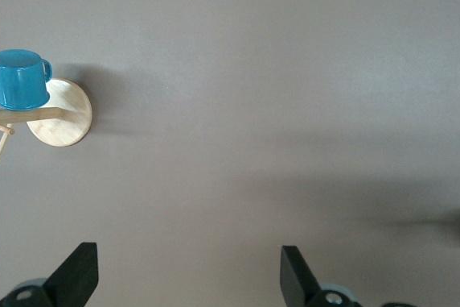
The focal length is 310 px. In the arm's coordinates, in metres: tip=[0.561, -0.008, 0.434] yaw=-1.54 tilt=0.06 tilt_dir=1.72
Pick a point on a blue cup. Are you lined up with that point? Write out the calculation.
Blue cup: pixel (22, 72)
Spot straight below the gripper: (217, 155)
Offset right in the image: about -0.272 m
Offset up in the image: about 0.143 m
Image right, in the arm's axes = (cos(yaw), sin(yaw)) = (cos(-1.54), sin(-1.54)) = (0.031, -1.000)
Image up, in the arm's axes = (-sin(yaw), cos(yaw)) = (1.000, 0.031)
Move = offset right * image right + offset up * image up = -0.272 * (0.031, -1.000) + 0.143 * (1.000, 0.031) = (0.135, 0.276) m
New position = tip + move = (0.561, -0.008) + (0.135, 0.276) = (0.696, 0.268) m
Length of the move = sqrt(0.135^2 + 0.276^2) = 0.307 m
Lined up (within 0.02 m)? 0.307 >= 0.02, so no
